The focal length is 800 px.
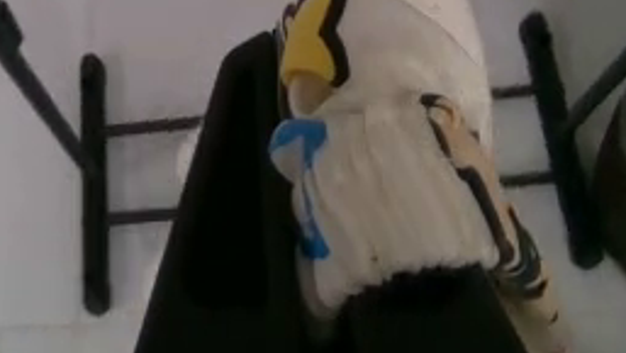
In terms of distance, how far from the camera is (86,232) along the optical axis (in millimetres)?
1144

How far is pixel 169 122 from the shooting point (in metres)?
1.232

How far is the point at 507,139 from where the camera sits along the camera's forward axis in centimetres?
126.3

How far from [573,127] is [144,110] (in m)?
0.648

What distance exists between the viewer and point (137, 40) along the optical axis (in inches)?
50.14

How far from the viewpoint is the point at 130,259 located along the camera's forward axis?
117.8cm

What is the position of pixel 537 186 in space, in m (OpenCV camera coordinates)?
(0.333, 0.010, 1.245)

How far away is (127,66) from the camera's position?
125.9cm

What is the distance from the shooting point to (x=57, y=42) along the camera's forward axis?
1264 mm

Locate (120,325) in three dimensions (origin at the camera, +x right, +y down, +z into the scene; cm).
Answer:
(-27.9, 21.3, 115.0)

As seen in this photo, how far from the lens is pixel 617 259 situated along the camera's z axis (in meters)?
1.192

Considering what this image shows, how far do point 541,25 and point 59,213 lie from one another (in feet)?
2.666

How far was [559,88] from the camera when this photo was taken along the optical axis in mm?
1269

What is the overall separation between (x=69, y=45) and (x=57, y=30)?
1.40 inches

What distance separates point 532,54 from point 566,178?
8.13 inches

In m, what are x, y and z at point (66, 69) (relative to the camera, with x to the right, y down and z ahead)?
(-0.403, -0.175, 1.253)
